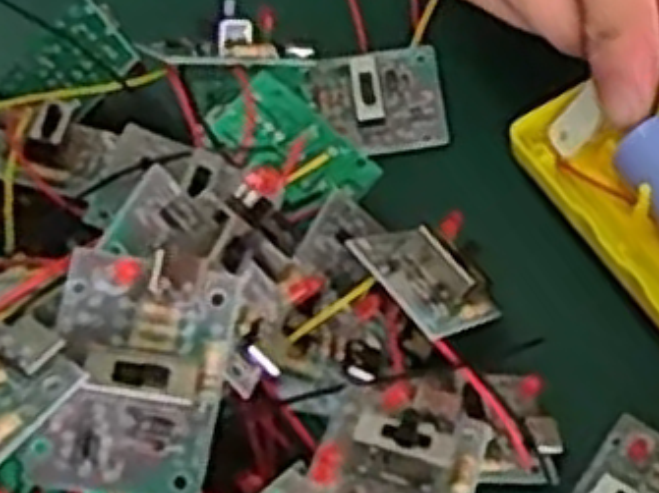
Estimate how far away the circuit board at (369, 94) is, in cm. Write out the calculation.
Opposite edges: (306, 91), (439, 71)
Physical size ≈ 3.2 cm
Apparent size = √((439 - 306)² + (91 - 71)²) = 134 px
Focal length ≈ 1290 px
Distance = focal length × physical size / apparent size = 1290 × 3.2 / 134 = 30.8 cm
